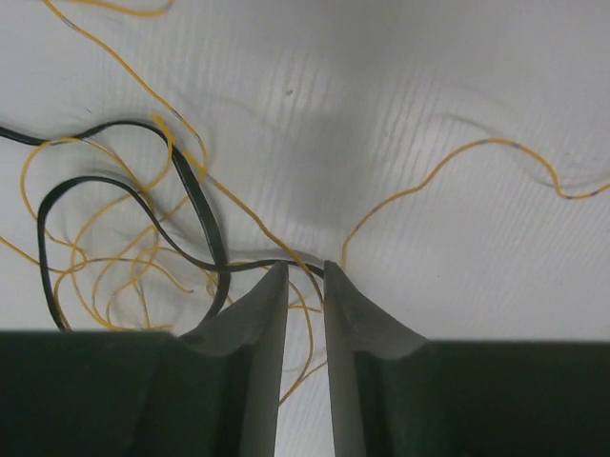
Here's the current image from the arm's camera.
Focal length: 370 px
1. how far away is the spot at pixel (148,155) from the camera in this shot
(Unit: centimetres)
18.4 cm
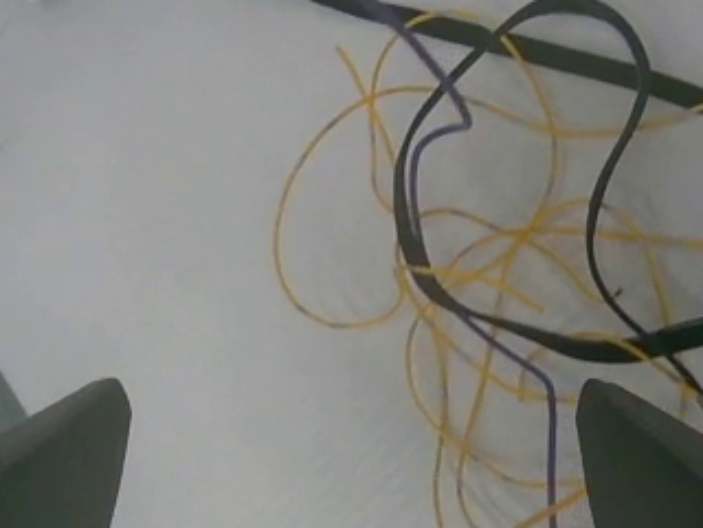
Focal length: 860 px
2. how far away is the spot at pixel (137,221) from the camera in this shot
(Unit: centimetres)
32.2 cm
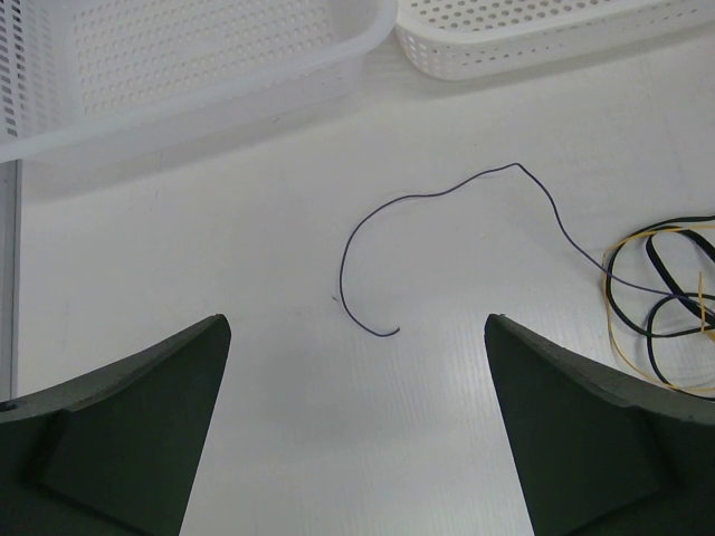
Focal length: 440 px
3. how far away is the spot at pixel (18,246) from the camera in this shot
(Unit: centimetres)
41.1 cm
